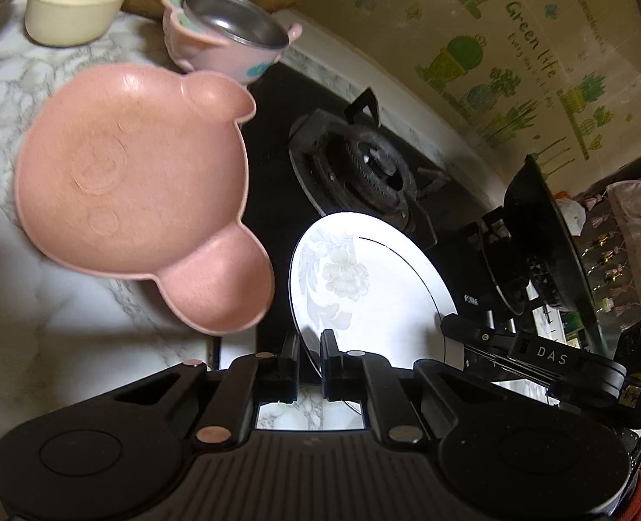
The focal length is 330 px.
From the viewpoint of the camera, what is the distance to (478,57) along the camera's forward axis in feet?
1.55

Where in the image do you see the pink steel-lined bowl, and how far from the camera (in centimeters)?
[230, 34], 23.6 centimeters

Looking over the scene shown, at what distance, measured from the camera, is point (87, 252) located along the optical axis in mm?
151

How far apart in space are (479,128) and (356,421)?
660 mm

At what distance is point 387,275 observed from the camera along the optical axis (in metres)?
0.23

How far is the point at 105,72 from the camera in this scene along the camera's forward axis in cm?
18.8

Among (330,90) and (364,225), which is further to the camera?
(330,90)

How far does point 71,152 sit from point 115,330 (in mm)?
127

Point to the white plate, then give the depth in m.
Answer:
(370, 284), 0.220 m

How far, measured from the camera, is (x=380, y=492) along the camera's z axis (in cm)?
4.5

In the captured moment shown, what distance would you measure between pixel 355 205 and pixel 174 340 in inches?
8.78

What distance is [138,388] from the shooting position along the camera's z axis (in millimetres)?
74

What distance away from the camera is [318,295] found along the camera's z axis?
0.19 meters

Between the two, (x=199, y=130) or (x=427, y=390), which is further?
(x=199, y=130)

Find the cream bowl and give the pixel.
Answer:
(73, 8)

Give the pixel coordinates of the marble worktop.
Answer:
(29, 318)

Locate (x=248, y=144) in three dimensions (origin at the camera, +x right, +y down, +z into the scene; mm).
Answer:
(-67, -109, 291)

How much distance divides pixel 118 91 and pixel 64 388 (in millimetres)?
223

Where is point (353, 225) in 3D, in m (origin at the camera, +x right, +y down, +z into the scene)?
(0.023, -0.024, 0.227)

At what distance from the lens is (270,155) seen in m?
0.30

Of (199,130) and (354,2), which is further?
(354,2)

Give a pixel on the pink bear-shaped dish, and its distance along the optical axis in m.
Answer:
(138,187), 0.198 m
